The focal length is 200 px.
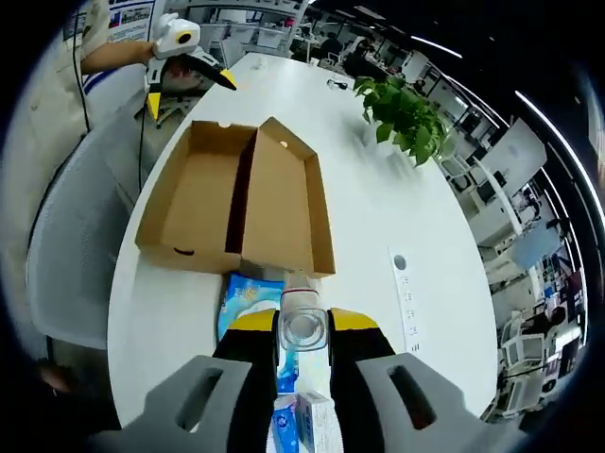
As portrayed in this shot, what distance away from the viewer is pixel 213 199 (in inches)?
14.26

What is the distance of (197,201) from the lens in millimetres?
348

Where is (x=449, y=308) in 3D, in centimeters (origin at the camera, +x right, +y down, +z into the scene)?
(41.2, 24.2, 41.3)

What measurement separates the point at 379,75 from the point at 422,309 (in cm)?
318.4

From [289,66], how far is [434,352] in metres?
1.638

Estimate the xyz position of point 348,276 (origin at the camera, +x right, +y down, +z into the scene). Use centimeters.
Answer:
(8.7, 10.6, 37.3)

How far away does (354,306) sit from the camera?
0.343 meters

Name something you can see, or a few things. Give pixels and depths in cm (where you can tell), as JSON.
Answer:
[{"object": "plant", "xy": [406, 113], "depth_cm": 47.7}, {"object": "grey mesh chair", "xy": [66, 255]}, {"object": "box", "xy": [236, 203], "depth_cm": 37.5}, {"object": "bottle", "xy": [302, 326], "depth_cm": 9.8}, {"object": "white pack", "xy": [312, 425]}, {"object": "blue pack", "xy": [248, 302], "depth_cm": 25.4}]

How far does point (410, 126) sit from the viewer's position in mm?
504

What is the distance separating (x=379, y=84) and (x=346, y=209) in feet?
1.557

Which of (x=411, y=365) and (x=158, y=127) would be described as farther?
(x=158, y=127)

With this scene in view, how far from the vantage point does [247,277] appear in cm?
26.6

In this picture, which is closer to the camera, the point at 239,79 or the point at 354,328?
the point at 354,328

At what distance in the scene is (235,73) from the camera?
76.6 centimetres

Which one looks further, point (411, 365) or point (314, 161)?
point (314, 161)

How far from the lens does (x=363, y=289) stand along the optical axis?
36.8 centimetres

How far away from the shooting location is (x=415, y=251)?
1.559ft

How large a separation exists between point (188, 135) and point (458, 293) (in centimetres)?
84.7
